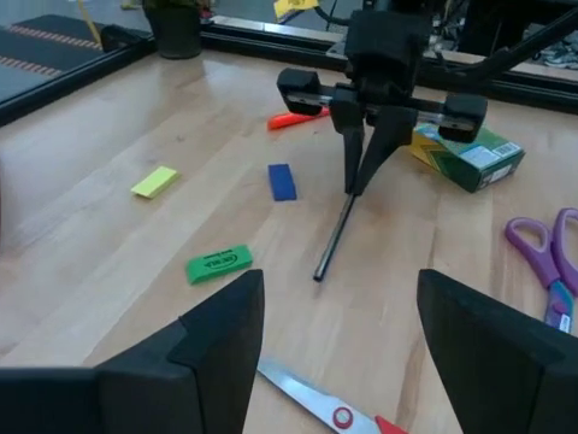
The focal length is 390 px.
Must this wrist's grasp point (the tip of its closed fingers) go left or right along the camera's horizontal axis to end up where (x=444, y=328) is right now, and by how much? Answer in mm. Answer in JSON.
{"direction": "right", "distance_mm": 21}

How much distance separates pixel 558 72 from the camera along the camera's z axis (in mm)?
607

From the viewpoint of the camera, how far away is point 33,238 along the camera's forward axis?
32.5cm

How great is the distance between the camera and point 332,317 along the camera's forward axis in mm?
266

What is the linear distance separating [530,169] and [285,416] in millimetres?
358

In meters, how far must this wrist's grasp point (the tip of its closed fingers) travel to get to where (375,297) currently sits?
0.181

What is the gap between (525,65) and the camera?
0.630m

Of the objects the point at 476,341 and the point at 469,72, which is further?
the point at 469,72

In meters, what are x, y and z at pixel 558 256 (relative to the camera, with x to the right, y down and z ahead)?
(0.212, 0.031, 0.294)

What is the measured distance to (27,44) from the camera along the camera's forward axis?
3159 mm

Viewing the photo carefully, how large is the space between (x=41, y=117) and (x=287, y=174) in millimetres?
322

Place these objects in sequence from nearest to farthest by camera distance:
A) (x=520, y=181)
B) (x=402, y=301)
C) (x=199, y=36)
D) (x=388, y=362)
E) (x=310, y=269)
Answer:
(x=388, y=362) → (x=402, y=301) → (x=310, y=269) → (x=520, y=181) → (x=199, y=36)

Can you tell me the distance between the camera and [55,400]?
37mm

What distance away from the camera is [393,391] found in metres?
0.227

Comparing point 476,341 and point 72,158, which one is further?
point 72,158

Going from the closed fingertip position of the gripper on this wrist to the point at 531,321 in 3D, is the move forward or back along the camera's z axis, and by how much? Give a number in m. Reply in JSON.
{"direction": "back", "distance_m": 0.037}

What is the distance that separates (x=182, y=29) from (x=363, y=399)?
580 mm

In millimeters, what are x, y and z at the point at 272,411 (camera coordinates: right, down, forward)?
(-9, 110, 219)

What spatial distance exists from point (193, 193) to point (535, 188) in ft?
1.101

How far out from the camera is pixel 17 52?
301.7 cm

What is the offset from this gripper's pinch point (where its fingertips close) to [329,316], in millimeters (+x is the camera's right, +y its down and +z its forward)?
(13, 48, 158)

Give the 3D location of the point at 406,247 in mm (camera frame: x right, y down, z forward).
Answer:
(97, 25, 316)

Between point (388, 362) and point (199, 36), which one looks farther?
point (199, 36)

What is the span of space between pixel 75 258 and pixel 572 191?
458 mm

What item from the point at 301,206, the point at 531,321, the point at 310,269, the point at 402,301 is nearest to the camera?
the point at 531,321

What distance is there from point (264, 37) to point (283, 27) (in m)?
0.070

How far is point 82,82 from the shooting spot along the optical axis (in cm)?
54.5
